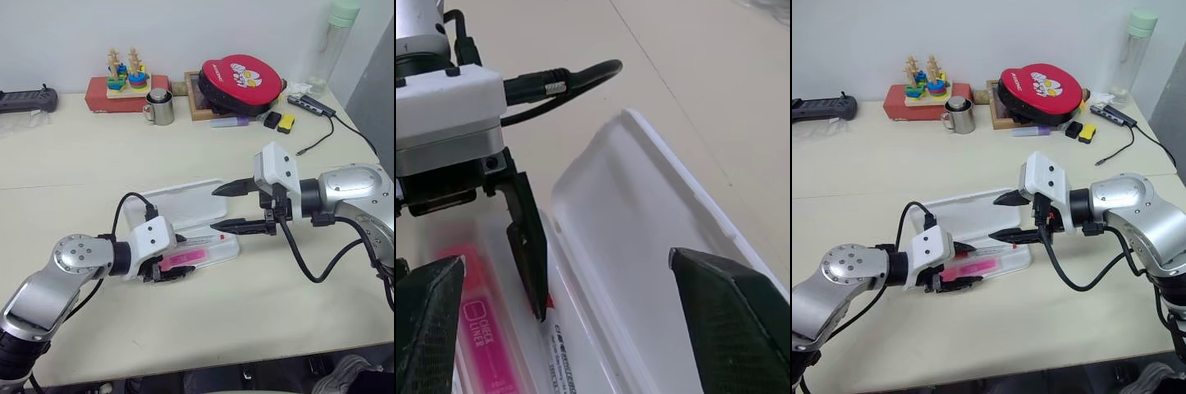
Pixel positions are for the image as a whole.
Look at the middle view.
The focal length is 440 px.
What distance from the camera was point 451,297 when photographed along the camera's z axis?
0.290ft

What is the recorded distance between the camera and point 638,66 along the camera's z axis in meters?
0.48

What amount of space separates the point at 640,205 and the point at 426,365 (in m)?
0.19

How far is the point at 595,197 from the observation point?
0.906 ft

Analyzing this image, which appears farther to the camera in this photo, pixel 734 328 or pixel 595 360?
pixel 595 360

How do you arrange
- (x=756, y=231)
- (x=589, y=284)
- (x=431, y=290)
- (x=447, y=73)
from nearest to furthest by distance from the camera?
(x=431, y=290)
(x=447, y=73)
(x=589, y=284)
(x=756, y=231)

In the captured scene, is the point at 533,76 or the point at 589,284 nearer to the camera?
the point at 533,76

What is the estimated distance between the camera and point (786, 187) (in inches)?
14.90

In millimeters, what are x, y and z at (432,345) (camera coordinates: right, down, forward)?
(-27, 25, 70)

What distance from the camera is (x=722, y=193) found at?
0.36 meters

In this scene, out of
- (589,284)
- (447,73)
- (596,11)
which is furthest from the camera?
(596,11)

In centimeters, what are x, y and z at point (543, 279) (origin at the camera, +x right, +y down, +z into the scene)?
(-2.7, 4.5, 23.3)

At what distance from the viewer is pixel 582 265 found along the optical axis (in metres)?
0.28

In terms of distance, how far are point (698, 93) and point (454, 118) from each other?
1.155ft

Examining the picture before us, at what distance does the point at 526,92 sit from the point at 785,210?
25.8cm

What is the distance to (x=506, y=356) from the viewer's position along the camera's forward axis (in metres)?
0.23

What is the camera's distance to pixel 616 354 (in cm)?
24.2

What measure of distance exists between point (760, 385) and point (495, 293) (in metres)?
0.20

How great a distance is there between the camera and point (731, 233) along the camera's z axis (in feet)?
0.67

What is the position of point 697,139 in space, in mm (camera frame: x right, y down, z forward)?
(90, -50, 404)

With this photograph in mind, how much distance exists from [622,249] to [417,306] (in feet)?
0.63

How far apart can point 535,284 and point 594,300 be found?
45mm

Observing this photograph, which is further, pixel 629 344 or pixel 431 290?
pixel 629 344
